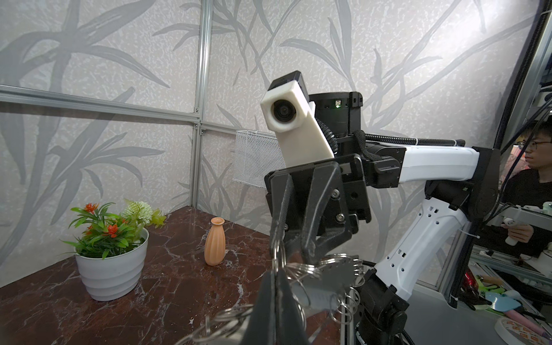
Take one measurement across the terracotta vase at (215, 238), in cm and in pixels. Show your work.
Physical size ≈ 13.3 cm
Edges: (215, 217), (215, 265)
Size in the image = 265 - 217 = 48 px
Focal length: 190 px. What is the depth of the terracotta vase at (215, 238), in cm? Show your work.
Depth = focal length · physical size / size in the image = 190 · 13.3 / 48 = 52.6 cm
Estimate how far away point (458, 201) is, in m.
0.356
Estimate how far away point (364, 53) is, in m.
0.634
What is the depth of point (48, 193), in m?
0.479
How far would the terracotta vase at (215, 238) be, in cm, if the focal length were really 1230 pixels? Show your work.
Depth = focal length · physical size / size in the image = 1230 · 13.3 / 48 = 340.8 cm
